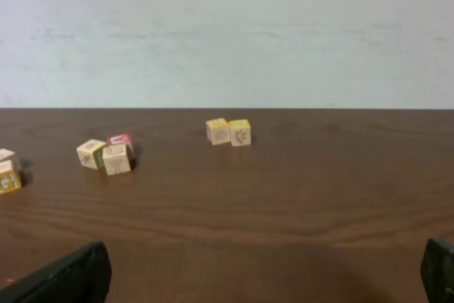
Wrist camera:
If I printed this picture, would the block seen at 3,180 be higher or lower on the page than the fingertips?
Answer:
higher
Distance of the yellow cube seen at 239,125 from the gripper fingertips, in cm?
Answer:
40.5
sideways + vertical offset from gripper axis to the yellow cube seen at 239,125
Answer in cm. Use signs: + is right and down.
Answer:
(-3.4, 9.6)
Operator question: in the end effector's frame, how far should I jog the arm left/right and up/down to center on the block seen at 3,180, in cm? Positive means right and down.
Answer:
(-32.4, 12.5)
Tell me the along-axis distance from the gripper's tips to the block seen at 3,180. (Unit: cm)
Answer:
26.8
